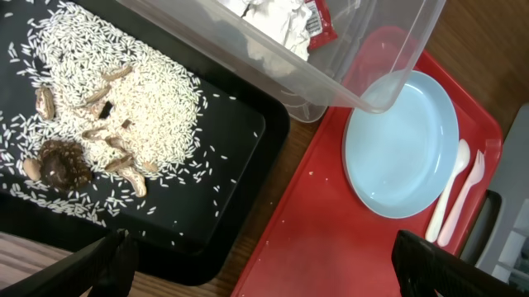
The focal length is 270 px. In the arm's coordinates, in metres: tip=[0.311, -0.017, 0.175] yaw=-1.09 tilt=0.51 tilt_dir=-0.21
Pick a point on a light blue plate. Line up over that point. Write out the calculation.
Light blue plate: at (401, 141)
Going straight down, the gripper lands at: (202, 170)
Offset right in the picture ≈ 0.256 m
Offset up in the picture ≈ 0.029 m
Picture right, in the arm's axes = (cos(yaw), sin(yaw)) = (cos(-1.09), sin(-1.09)) = (0.462, -0.887)
Picture up, in the arm's axes = (-sin(yaw), cos(yaw)) = (0.887, 0.462)
Move = offset right × picture right + offset up × picture up = 0.256 × (0.462, -0.887) + 0.029 × (0.887, 0.462) = (0.144, -0.214) m
Target = tip + move = (0.311, -0.017) + (0.144, -0.214) = (0.455, -0.231) m
Distance to move = √(0.144² + (-0.214)²) = 0.258 m
Already lined up (within 0.02 m)? 0.258 ≥ 0.02, so no
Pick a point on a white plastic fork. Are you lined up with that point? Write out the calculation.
White plastic fork: at (478, 169)
Going straight down, the gripper lands at: (202, 170)
Offset right in the picture ≈ 0.405 m
Offset up in the picture ≈ -0.015 m
Picture right, in the arm's axes = (cos(yaw), sin(yaw)) = (cos(-1.09), sin(-1.09)) = (0.462, -0.887)
Picture up, in the arm's axes = (-sin(yaw), cos(yaw)) = (0.887, 0.462)
Move = offset right × picture right + offset up × picture up = 0.405 × (0.462, -0.887) + (-0.015) × (0.887, 0.462) = (0.174, -0.366) m
Target = tip + move = (0.311, -0.017) + (0.174, -0.366) = (0.485, -0.383) m
Distance to move = √(0.174² + (-0.366)²) = 0.405 m
Lined up (within 0.02 m)? 0.405 ≥ 0.02, so no
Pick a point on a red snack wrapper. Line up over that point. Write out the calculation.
Red snack wrapper: at (322, 32)
Going straight down, the gripper lands at: (202, 170)
Offset right in the picture ≈ 0.126 m
Offset up in the picture ≈ 0.146 m
Picture right, in the arm's axes = (cos(yaw), sin(yaw)) = (cos(-1.09), sin(-1.09)) = (0.462, -0.887)
Picture up, in the arm's axes = (-sin(yaw), cos(yaw)) = (0.887, 0.462)
Move = offset right × picture right + offset up × picture up = 0.126 × (0.462, -0.887) + 0.146 × (0.887, 0.462) = (0.188, -0.044) m
Target = tip + move = (0.311, -0.017) + (0.188, -0.044) = (0.499, -0.061) m
Distance to move = √(0.188² + (-0.044)²) = 0.193 m
Already lined up (within 0.02 m)? 0.193 ≥ 0.02, so no
